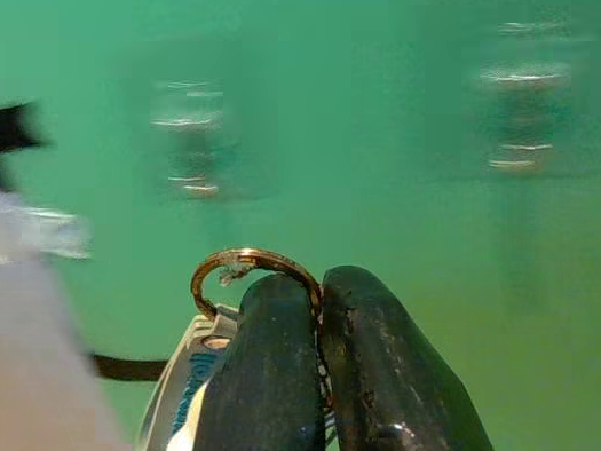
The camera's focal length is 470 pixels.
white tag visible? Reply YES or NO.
YES

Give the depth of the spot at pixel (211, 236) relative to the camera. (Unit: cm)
18.2 centimeters

